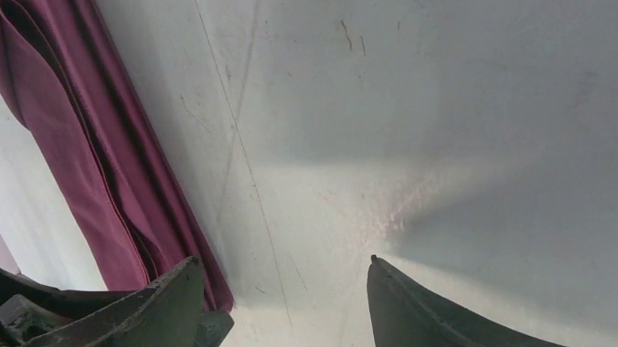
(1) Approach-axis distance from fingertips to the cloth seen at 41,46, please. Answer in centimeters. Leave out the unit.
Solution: 15.3
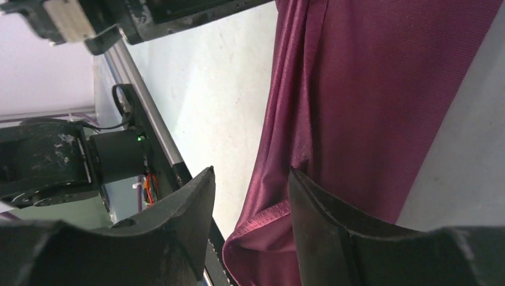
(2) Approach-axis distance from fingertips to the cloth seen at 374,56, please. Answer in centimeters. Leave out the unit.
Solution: 1.2
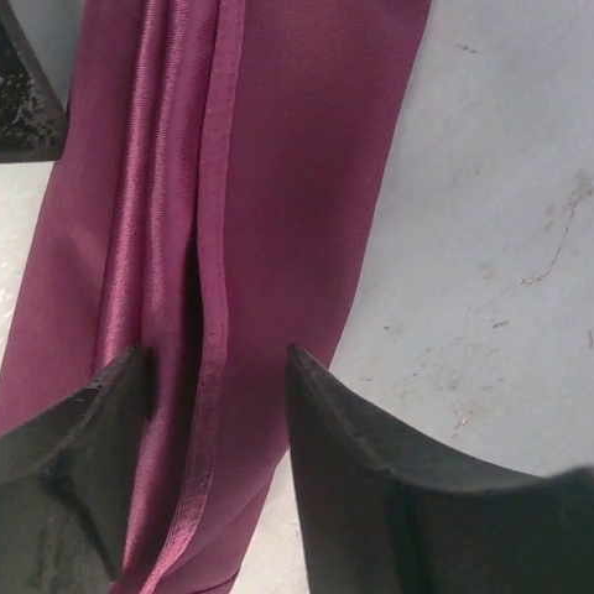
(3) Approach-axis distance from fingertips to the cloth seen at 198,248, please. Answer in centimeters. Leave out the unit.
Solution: 2.4
